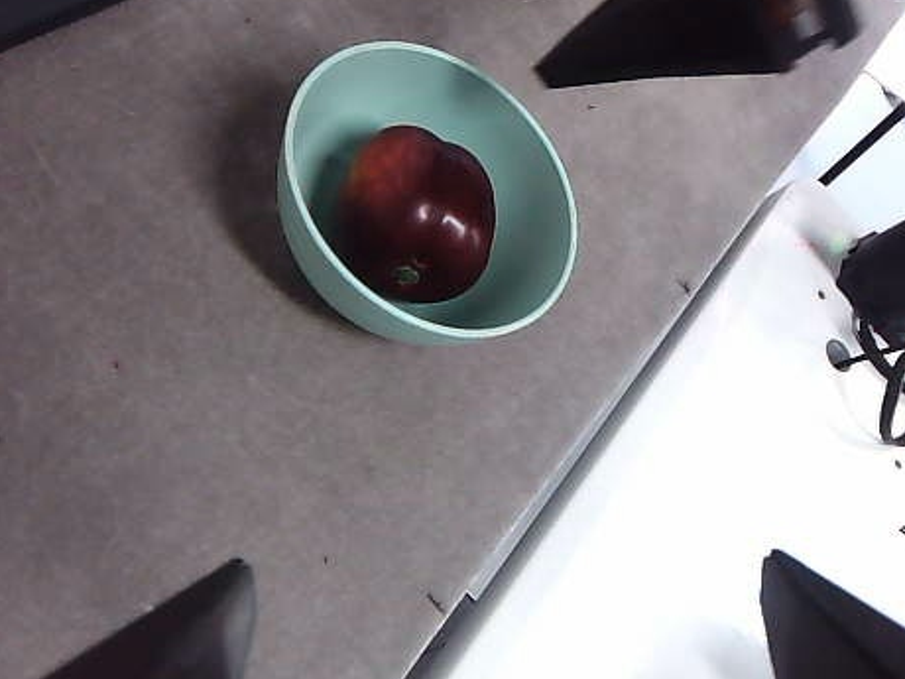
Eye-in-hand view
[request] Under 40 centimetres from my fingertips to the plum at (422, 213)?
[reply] yes
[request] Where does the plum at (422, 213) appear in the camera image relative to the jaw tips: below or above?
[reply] above
